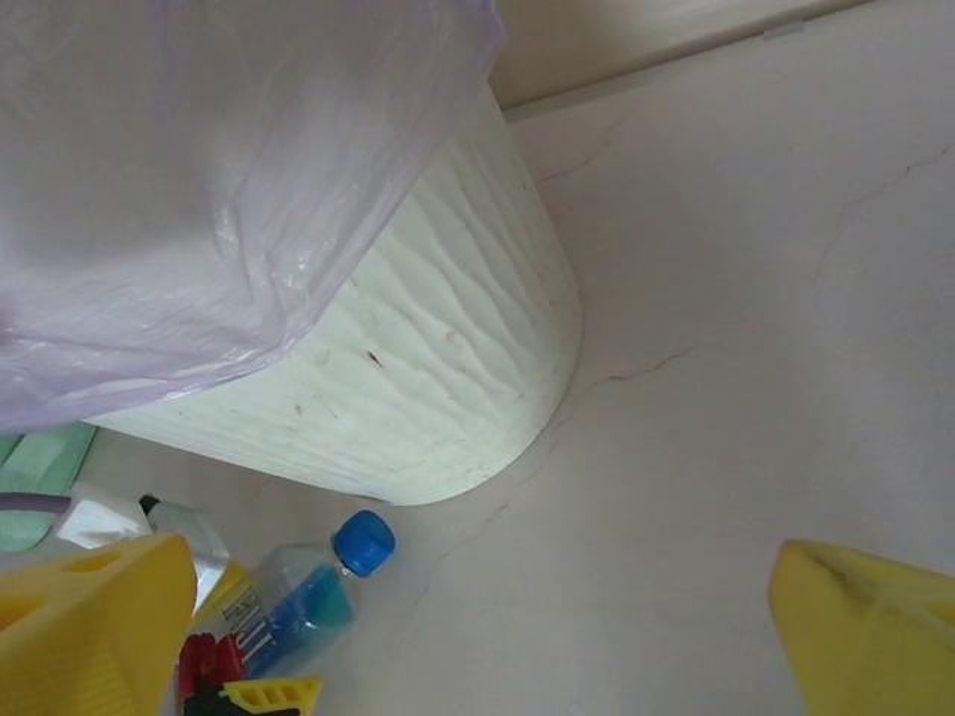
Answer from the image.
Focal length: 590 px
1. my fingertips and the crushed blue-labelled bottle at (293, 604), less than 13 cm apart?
No.
